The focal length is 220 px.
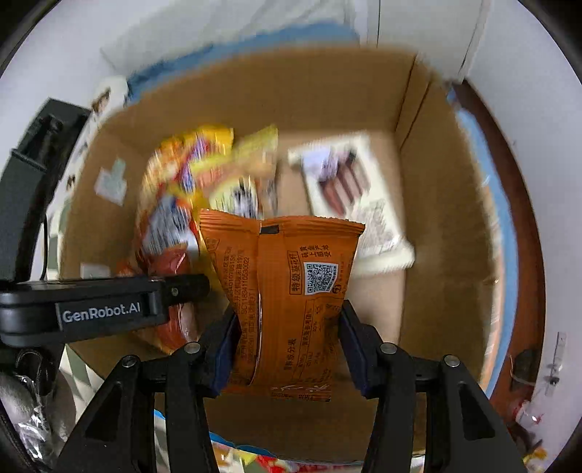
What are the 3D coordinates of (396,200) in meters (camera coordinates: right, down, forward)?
(0.092, -0.040, 0.175)

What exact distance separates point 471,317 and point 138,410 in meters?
0.14

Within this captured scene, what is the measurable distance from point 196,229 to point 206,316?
0.08m

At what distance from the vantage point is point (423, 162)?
0.12 m

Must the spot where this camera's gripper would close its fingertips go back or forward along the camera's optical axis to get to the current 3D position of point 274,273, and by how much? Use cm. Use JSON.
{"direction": "back", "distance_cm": 3.1}

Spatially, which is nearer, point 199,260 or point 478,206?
point 478,206

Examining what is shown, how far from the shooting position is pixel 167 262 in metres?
0.14

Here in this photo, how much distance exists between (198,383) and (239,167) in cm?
14.3

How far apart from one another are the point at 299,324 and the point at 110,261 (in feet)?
0.80

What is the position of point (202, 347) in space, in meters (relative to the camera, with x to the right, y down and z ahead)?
(-0.033, 0.038, 0.075)

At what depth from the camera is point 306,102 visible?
16.1cm

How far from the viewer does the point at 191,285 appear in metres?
0.14

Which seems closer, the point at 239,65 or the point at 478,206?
the point at 478,206

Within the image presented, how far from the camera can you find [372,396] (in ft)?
0.21

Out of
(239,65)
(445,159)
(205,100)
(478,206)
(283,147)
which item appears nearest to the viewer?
(478,206)

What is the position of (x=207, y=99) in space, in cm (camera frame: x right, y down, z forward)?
(-7.2, -12.9, 15.7)

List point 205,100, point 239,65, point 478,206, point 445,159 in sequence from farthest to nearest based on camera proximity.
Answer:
point 205,100 > point 239,65 > point 445,159 > point 478,206

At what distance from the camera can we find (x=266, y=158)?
0.16 meters

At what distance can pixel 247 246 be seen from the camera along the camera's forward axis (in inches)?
4.00

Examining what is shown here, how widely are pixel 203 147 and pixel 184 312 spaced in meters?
0.15

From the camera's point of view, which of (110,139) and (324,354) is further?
(110,139)

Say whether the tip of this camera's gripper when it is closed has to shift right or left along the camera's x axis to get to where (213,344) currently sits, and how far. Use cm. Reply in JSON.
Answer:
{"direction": "left", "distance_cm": 3.0}

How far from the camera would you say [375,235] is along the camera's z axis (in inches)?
5.90

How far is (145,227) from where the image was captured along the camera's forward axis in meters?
0.19

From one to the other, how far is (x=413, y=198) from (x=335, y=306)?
0.349 feet

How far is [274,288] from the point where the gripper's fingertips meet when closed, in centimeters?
3.8

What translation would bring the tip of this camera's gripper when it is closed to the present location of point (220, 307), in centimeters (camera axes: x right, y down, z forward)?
(-6.5, 1.9, 6.8)
